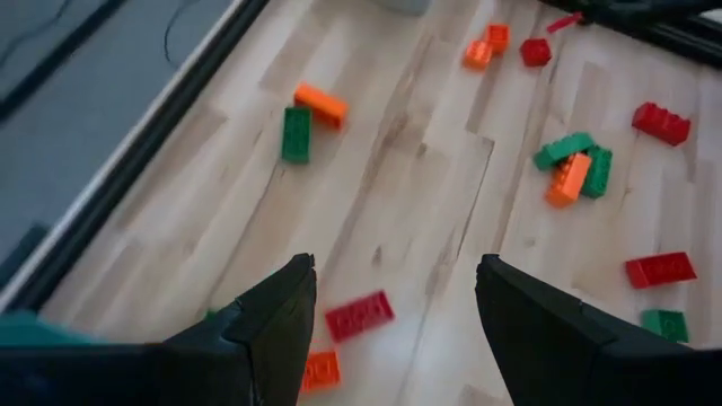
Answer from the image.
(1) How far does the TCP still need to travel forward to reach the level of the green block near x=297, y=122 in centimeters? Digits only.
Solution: 33.6
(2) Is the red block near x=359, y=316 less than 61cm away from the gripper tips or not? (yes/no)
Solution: yes
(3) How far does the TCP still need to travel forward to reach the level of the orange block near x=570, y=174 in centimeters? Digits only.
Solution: 31.7
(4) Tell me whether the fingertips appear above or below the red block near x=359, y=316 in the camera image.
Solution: above
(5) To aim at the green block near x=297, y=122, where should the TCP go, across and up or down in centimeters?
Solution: left 8.9 and up 0.3
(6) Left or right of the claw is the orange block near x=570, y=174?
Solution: right
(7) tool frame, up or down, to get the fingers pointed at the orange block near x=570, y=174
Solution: down
